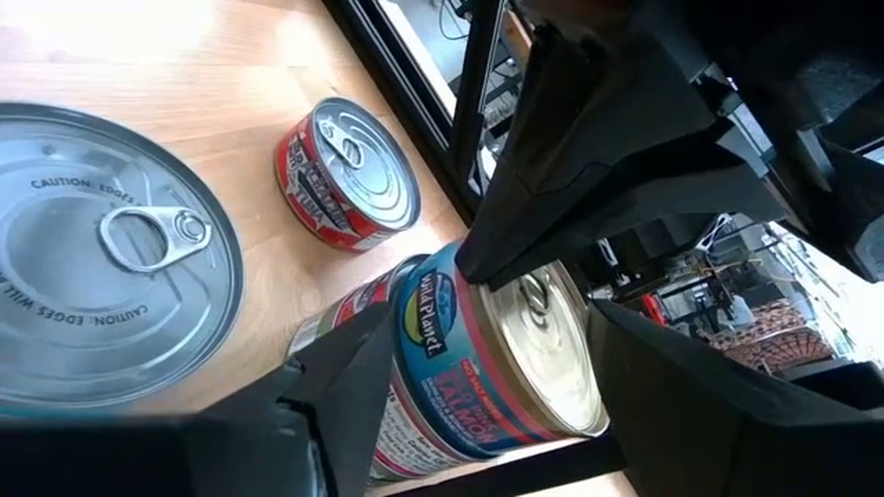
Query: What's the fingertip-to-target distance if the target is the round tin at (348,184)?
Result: The round tin at (348,184) is located 5.9 inches from the end effector's fingertips.
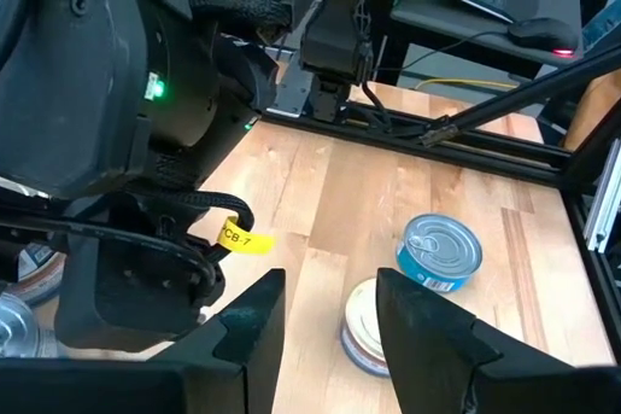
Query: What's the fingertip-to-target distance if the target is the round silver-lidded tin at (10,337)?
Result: The round silver-lidded tin at (10,337) is located 9.1 inches from the end effector's fingertips.
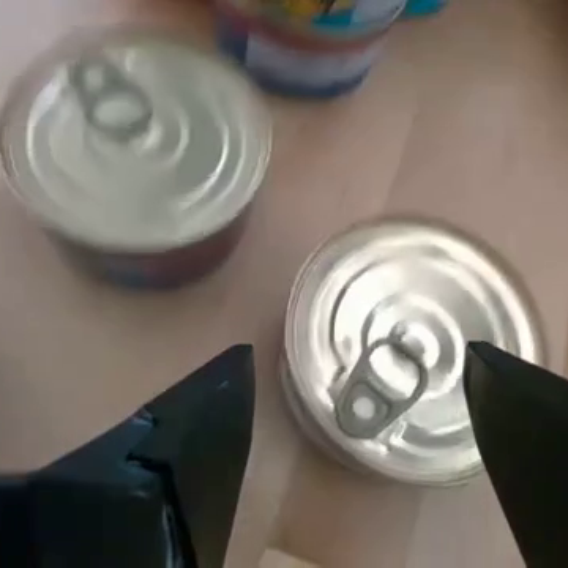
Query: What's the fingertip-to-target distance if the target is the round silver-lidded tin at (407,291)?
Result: The round silver-lidded tin at (407,291) is located 2.4 inches from the end effector's fingertips.
